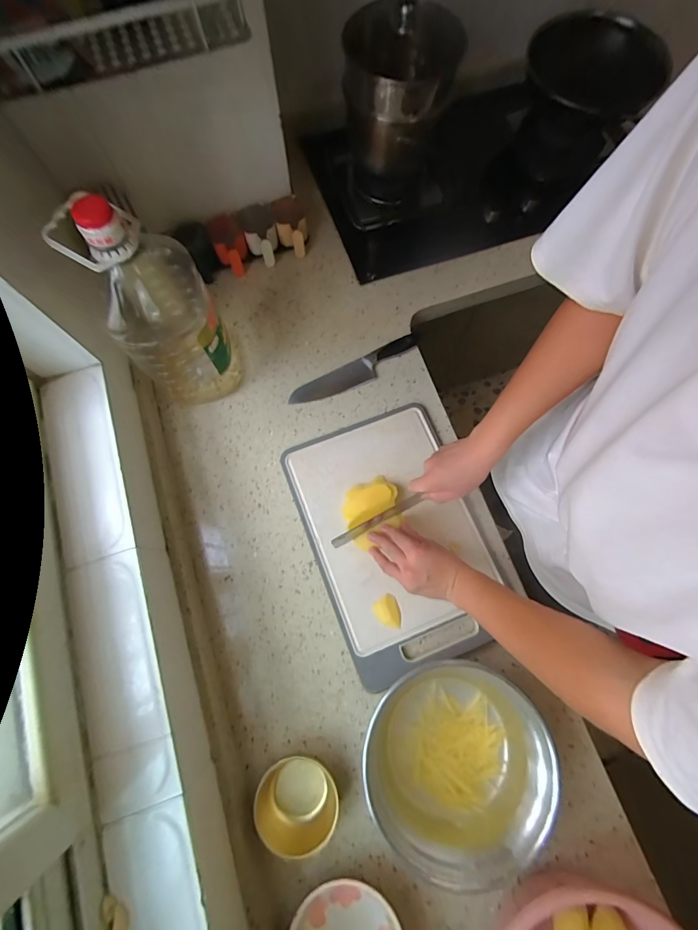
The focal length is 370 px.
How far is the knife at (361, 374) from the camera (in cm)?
73.1
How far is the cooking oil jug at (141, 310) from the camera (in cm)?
58.1
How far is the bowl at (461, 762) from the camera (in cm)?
51.8
